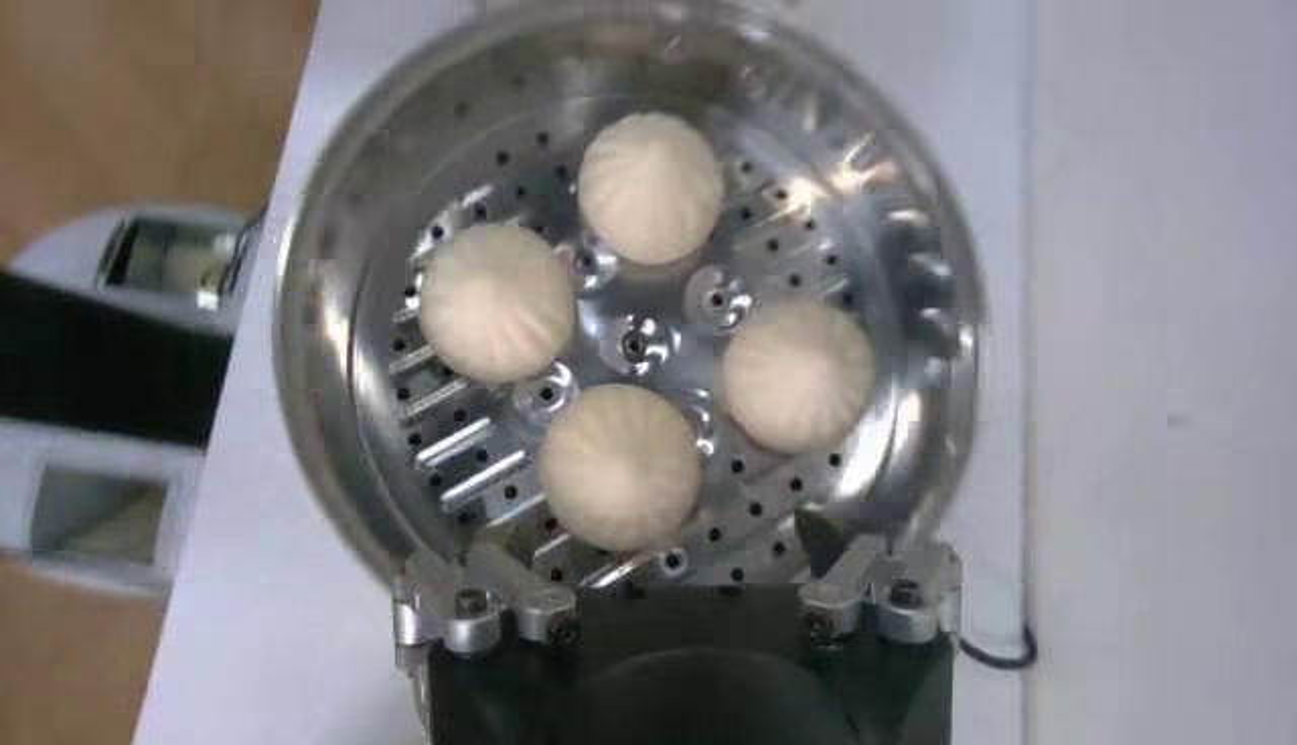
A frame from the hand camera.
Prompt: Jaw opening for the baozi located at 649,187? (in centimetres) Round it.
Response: My estimate is 7 cm.

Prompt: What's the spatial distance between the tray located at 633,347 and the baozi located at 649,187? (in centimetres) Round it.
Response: 8 cm or so.

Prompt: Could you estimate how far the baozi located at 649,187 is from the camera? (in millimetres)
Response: It's about 314 mm away.

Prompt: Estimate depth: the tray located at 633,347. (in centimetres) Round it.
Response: Maybe 35 cm.

